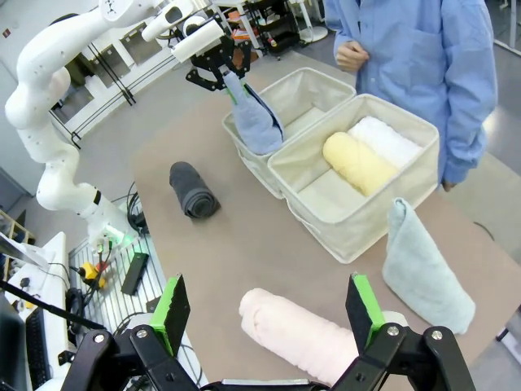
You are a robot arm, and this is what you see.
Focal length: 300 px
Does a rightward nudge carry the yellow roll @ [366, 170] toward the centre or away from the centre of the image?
Away from the centre
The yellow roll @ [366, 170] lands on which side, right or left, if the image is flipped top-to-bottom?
Right
